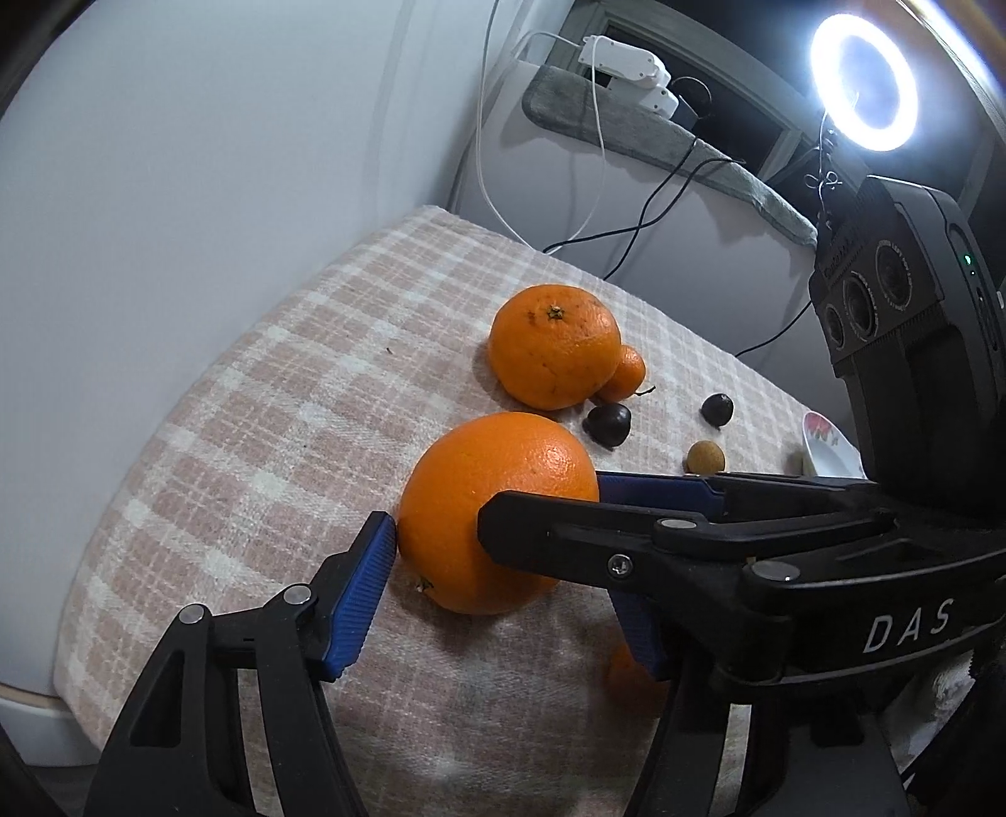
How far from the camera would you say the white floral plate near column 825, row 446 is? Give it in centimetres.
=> Its depth is about 30.0 centimetres.
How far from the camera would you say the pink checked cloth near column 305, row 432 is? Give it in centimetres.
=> Its depth is about 15.3 centimetres.
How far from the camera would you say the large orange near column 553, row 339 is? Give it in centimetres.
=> Its depth is about 18.3 centimetres.
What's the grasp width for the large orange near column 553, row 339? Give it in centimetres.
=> 6.9 centimetres or so.
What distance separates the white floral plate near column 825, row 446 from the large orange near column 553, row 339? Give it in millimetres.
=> ~352 millimetres
